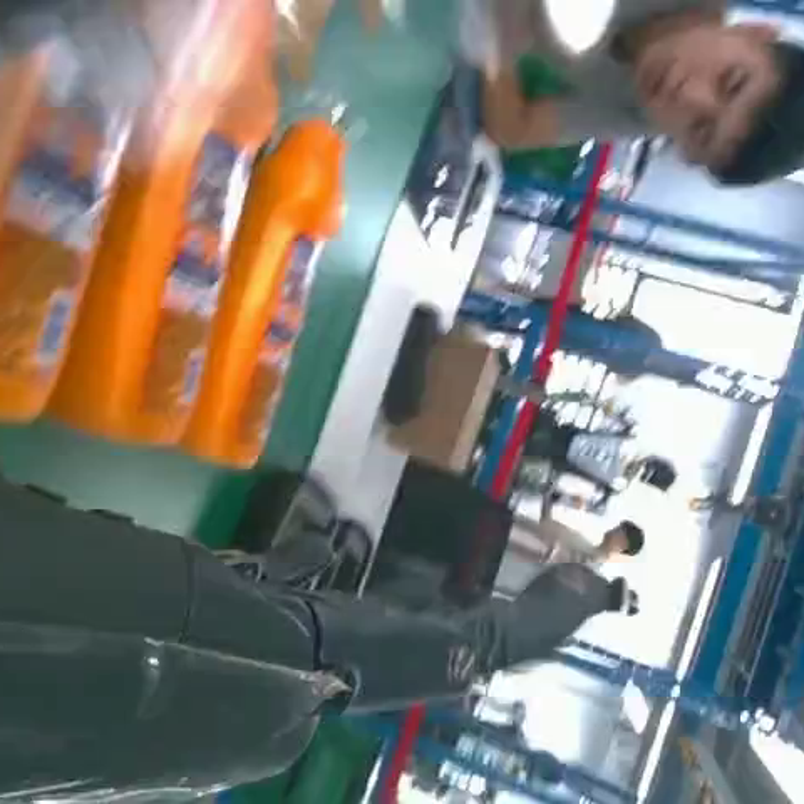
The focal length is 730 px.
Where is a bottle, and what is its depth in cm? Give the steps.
Position in the image: (292, 210)
Opposite edges: (220, 461), (319, 121)
Apparent span = √((319 − 220)² + (461 − 121)²) = 354 px
Physical span ≈ 26.6 cm
Distance from the camera = focal length × physical span ÷ apparent span = 730 × 26.6 ÷ 354 = 54.9 cm
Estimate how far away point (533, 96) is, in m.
1.114
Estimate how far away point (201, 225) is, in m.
0.404
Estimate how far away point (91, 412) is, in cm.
38.6
